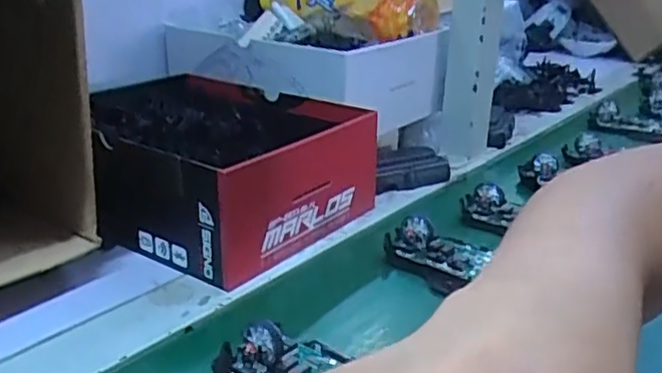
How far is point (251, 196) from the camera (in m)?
0.541
